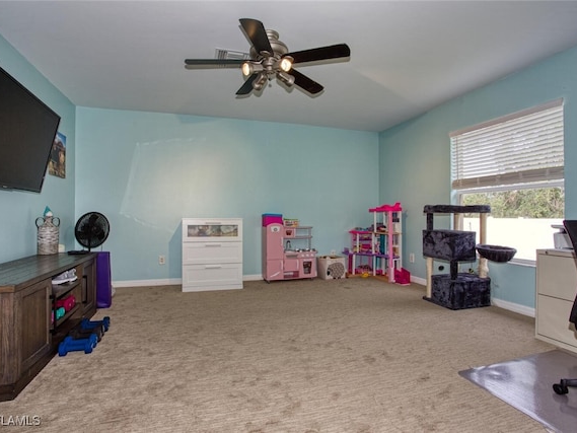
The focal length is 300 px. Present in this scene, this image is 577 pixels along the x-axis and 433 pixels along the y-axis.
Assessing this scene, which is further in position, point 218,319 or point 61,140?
point 61,140

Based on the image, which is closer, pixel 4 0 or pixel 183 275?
pixel 4 0

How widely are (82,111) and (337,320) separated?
429 cm

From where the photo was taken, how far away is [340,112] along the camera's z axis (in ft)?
14.4

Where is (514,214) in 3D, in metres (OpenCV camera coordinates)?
(2.46, -0.02, 3.26)

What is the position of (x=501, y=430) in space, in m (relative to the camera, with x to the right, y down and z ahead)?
(1.00, 1.00, 1.40)

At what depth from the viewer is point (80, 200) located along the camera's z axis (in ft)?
13.8

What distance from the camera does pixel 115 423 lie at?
1488 millimetres

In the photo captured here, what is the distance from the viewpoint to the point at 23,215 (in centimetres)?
286

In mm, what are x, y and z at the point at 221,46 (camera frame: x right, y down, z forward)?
(-587, -1501, 2696)

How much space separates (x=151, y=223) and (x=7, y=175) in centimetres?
212

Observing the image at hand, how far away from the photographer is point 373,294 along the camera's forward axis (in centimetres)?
386

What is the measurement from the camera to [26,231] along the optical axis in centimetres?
291

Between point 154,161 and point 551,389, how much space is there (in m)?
4.72

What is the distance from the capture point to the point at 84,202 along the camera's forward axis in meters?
4.21

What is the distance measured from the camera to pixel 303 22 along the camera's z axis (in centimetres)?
233

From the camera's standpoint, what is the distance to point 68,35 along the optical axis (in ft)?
8.36

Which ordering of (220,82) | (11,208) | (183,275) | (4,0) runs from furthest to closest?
(183,275), (220,82), (11,208), (4,0)

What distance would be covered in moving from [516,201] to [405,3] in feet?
7.88

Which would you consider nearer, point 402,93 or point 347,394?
point 347,394

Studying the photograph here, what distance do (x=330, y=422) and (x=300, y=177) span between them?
12.9 ft

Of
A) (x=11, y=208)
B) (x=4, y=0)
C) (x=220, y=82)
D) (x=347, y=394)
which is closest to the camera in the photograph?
(x=347, y=394)

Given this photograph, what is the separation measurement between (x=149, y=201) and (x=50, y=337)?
252cm
